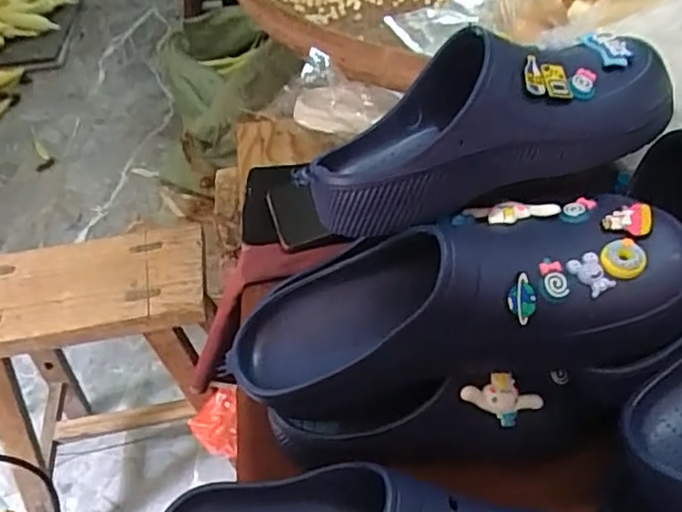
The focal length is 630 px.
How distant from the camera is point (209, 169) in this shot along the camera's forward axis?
68.20 inches

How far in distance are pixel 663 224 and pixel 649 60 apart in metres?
0.127

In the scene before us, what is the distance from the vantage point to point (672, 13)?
530 millimetres

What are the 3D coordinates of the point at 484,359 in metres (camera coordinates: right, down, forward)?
(0.090, 0.065, 0.398)

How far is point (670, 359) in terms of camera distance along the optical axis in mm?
377

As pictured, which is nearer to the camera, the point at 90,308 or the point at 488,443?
the point at 488,443

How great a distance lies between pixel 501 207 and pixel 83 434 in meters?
0.911

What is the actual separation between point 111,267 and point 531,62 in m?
0.650

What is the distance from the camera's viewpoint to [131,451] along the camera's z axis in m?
1.223

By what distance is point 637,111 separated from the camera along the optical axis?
402mm

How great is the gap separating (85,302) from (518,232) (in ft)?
1.997

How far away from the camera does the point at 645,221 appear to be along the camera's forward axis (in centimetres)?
38.0

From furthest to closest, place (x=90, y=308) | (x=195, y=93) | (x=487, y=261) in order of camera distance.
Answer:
(x=195, y=93) > (x=90, y=308) > (x=487, y=261)

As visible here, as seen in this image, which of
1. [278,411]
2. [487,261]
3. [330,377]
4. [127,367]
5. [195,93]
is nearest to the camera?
[487,261]

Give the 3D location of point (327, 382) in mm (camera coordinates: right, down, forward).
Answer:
(-9, 82, 411)

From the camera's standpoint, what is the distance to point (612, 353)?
38.8cm

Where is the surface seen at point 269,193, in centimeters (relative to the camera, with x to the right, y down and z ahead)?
(-7.5, -6.6, 65.8)

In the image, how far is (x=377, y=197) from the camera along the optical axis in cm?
39.2

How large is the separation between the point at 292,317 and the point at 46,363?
795 mm

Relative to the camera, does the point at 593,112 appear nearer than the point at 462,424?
Yes

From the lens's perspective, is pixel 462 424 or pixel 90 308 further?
pixel 90 308

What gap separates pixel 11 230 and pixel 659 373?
190.5 centimetres

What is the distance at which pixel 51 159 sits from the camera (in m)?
2.102
